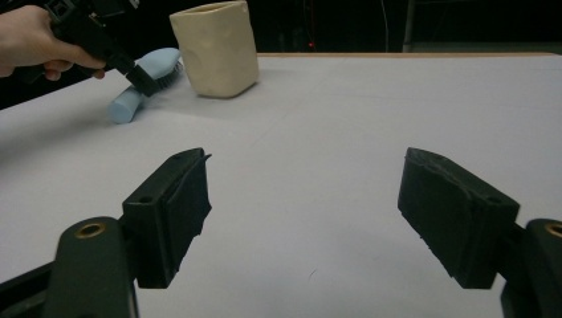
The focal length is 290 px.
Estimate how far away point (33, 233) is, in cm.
21.2
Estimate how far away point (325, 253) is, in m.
0.164
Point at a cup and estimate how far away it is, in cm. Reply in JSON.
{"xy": [211, 28], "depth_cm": 33.1}
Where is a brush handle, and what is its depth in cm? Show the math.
Position in the image: (123, 106)
Edges: (117, 97), (133, 113)
Span in pixels = √((133 - 117)² + (113 - 97)²) = 23 px
True span ≈ 2.9 cm
Depth = focal length · true span / span in pixels = 290 · 2.9 / 23 = 36.6 cm
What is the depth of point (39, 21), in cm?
31.0
